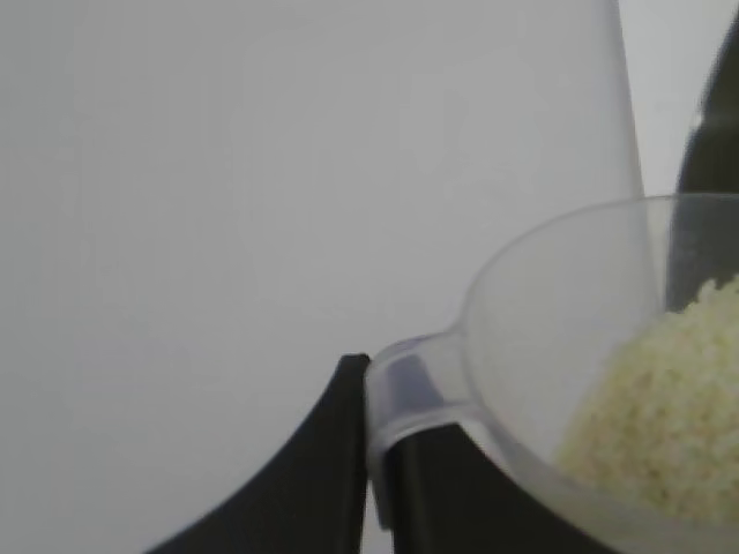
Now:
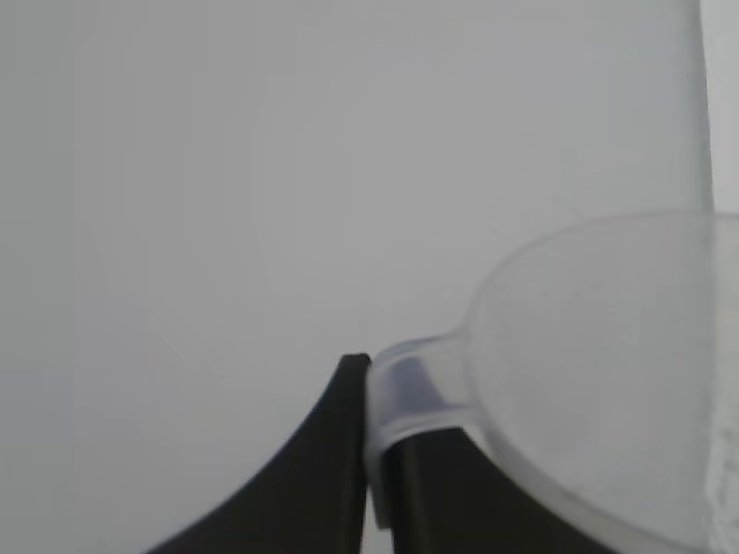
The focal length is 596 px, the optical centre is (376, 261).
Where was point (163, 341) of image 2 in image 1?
[113, 363]
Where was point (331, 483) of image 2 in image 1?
on the gripper
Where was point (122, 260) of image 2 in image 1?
[64, 285]
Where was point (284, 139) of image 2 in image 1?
[219, 147]
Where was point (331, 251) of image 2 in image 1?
[277, 256]
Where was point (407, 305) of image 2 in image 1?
[358, 303]
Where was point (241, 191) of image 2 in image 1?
[180, 204]
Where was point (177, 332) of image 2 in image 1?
[127, 353]
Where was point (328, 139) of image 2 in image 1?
[263, 144]
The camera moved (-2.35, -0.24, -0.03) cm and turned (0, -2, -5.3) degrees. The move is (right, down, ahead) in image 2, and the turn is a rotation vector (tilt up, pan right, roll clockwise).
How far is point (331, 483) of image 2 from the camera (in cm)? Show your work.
Same point in image 1: it moves with the camera, so can't triangulate
Depth by eye: about 7.6 cm
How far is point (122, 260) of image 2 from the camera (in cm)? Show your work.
Same point in image 1: (64, 285)
Lens distortion: small
With the camera's turn undone = (64, 285) rotated by (0, 2, 5.3) degrees = (89, 257)
Parallax in x = 89 - 122 = -33 px
Pixels from centre = 89 - 376 = -287 px
Depth = (focal length * move right - pixels from centre * move ahead) / parallax = (596 * (-2.35) - (-287) * (-0.03)) / (-33) = (-1400.6 - 8.61) / (-33) = -1409.21 / (-33) = 42.7 cm
